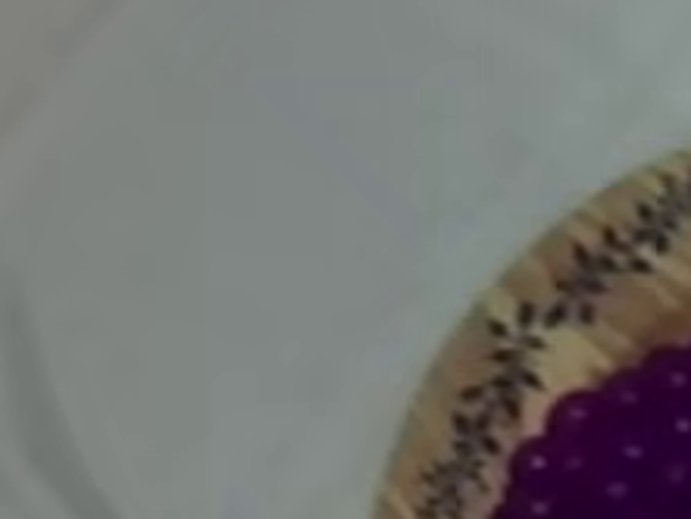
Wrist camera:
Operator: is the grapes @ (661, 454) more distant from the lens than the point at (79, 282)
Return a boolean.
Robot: False
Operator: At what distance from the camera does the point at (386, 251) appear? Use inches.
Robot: Around 18.3 inches.
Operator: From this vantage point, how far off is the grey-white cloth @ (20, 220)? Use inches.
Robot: 21.1 inches.
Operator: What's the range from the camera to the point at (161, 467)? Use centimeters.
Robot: 47.2 centimeters from the camera.
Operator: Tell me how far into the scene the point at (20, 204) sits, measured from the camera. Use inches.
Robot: Roughly 21.1 inches.
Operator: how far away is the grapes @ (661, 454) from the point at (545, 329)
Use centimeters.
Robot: I'd say 6.8 centimeters.
